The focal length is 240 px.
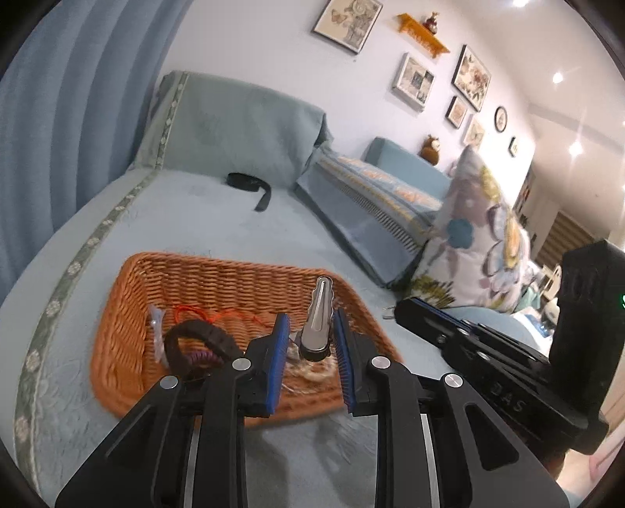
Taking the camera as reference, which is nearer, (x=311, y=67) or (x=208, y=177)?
(x=208, y=177)

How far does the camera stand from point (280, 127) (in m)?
0.950

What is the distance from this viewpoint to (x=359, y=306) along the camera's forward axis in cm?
29.8

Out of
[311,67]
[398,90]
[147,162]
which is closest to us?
[147,162]

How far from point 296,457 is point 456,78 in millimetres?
2124

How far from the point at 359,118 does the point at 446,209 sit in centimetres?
104.2

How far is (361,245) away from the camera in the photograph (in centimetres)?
64.2

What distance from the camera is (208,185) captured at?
75.7 centimetres

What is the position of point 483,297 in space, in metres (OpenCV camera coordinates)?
(0.405, 0.093, 0.461)

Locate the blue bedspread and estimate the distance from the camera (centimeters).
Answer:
[219, 231], 48.5 centimeters

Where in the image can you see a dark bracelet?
[197,334]

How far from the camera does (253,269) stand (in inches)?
11.54

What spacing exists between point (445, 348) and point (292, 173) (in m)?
1.038

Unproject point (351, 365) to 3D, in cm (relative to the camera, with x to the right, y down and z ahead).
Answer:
(1.4, 3.9, 8.0)

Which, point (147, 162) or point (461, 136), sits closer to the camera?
point (147, 162)

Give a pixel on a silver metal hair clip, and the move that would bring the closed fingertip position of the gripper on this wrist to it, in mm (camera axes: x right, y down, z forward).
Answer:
[318, 319], offset (4, -1, 0)

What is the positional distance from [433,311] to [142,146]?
1079 mm

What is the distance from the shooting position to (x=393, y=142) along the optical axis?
127.3cm

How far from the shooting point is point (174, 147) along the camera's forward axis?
788mm

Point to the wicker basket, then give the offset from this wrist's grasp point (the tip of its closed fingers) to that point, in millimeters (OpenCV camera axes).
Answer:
[113,336], offset (-162, 29, 8)

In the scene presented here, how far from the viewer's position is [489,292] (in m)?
0.465
